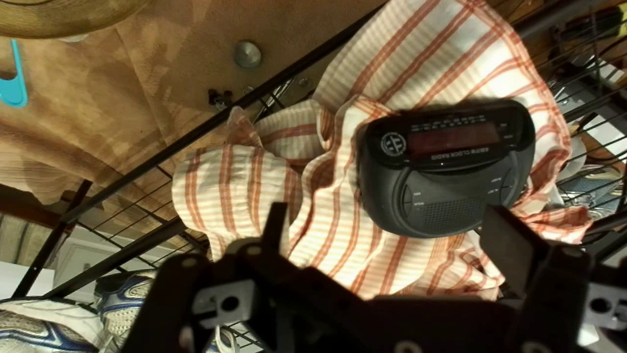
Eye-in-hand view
[INFO] pixel of the clock: <446, 172>
